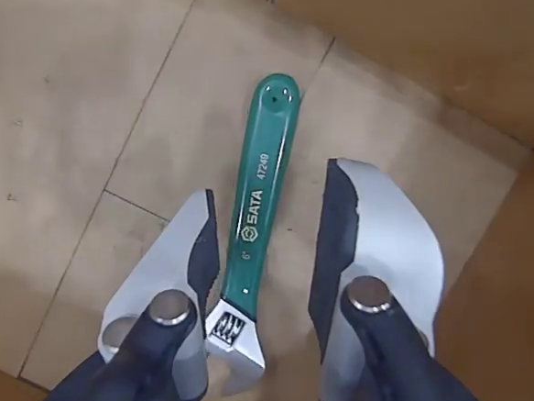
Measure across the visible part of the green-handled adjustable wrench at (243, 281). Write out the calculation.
True span ≈ 15.6 cm
Edge pixels: (228, 393), (271, 76)
Span in pixels = √((271 − 228)² + (393 − 76)²) = 320 px
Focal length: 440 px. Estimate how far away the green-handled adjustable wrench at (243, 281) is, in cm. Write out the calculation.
Distance from the camera = focal length × true span ÷ span in pixels = 440 × 15.6 ÷ 320 = 21.4 cm
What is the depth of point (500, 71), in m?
0.14
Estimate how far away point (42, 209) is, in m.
0.21
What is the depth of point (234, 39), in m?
0.20
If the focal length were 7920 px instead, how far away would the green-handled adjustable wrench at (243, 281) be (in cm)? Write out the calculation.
Distance from the camera = focal length × true span ÷ span in pixels = 7920 × 15.6 ÷ 320 = 386.1 cm
